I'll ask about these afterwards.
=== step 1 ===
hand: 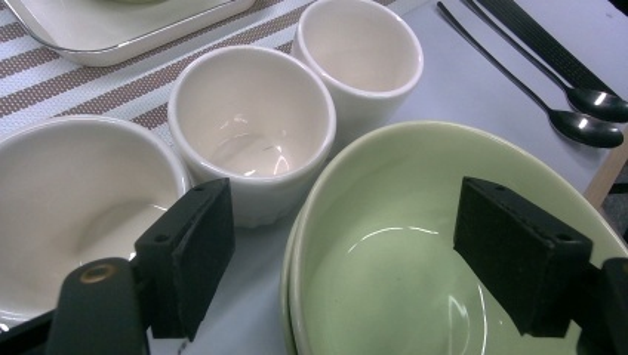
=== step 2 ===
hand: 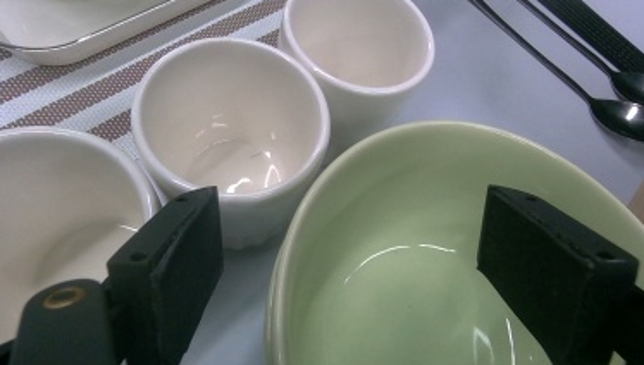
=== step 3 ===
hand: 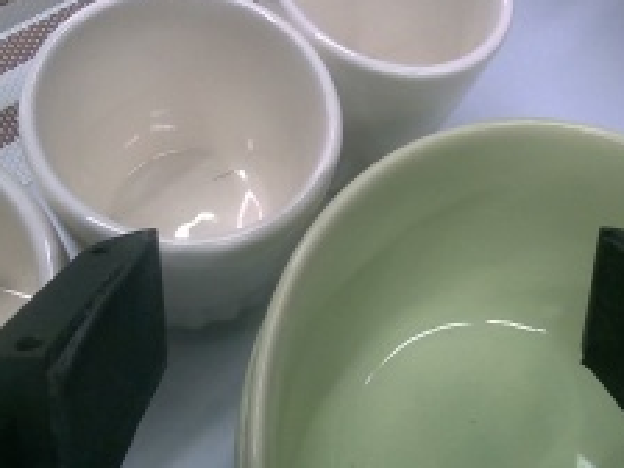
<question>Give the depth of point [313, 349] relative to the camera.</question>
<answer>~0.122 meters</answer>
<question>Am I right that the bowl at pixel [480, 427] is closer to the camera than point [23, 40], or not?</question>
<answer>yes</answer>
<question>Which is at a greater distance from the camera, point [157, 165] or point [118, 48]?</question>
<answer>point [157, 165]</answer>
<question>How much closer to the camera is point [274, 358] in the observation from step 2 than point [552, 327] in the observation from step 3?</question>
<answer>0.077 meters</answer>
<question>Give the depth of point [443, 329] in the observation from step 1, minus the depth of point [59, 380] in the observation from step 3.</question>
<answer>0.082 meters</answer>
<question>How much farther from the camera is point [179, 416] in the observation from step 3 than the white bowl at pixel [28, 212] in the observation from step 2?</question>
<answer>0.041 meters</answer>
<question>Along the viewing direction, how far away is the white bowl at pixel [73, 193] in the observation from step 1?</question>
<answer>~0.122 meters</answer>
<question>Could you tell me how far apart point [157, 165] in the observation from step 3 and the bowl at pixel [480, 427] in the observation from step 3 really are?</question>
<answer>~0.114 meters</answer>
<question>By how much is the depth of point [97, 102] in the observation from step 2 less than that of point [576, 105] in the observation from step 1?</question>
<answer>0.090 meters</answer>
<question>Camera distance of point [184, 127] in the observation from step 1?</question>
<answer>~0.122 meters</answer>
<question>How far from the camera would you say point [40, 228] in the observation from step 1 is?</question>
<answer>~0.115 meters</answer>
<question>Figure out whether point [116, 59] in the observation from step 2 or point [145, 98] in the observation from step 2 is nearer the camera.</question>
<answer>point [145, 98] in the observation from step 2</answer>
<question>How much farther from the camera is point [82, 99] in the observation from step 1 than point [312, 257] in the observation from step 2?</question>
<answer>0.057 meters</answer>
